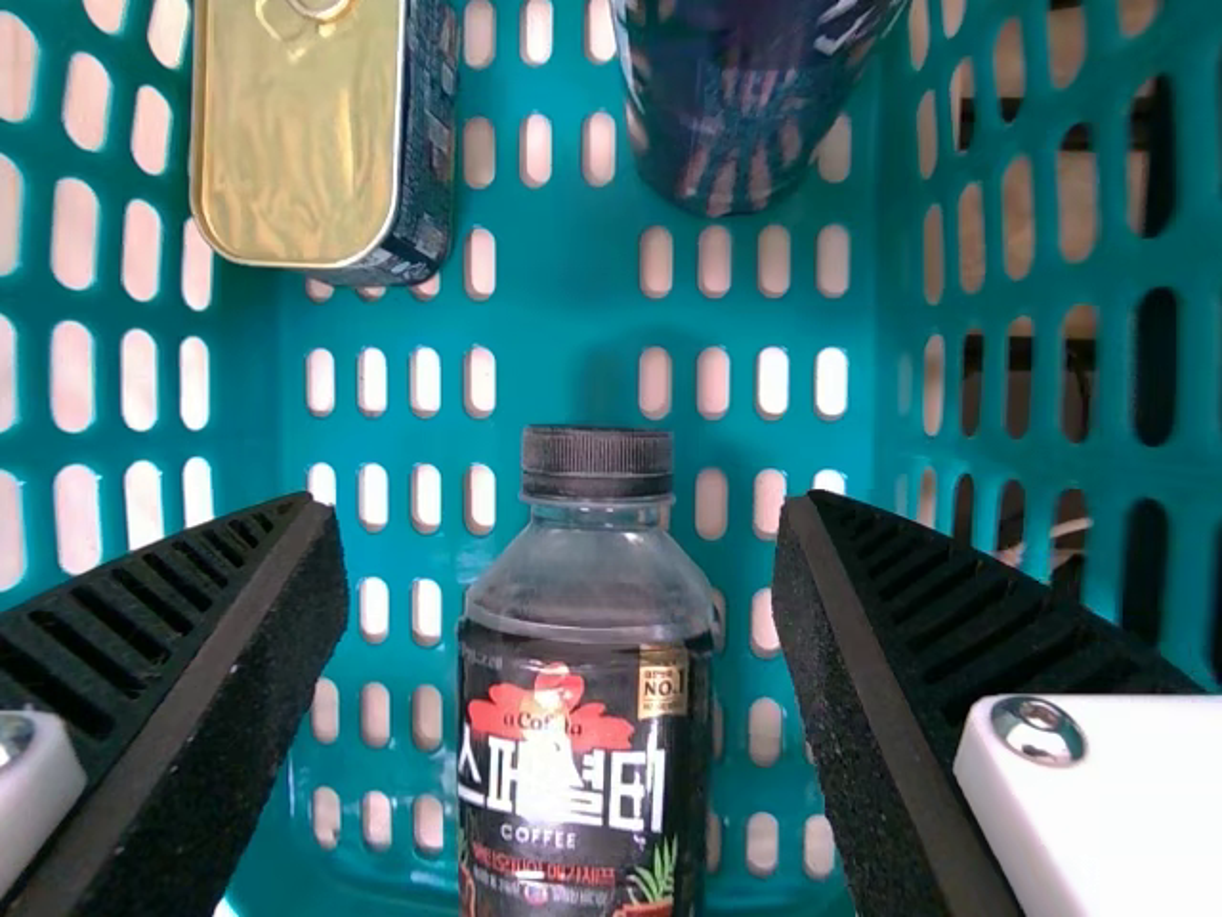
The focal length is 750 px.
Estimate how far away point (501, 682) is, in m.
0.172
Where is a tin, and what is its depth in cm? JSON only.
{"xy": [294, 136], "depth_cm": 19.2}
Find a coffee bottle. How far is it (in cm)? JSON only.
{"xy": [589, 755], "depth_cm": 16.9}
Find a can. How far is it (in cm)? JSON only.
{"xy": [736, 96], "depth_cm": 13.9}
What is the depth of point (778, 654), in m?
0.235
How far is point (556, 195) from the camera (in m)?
0.234
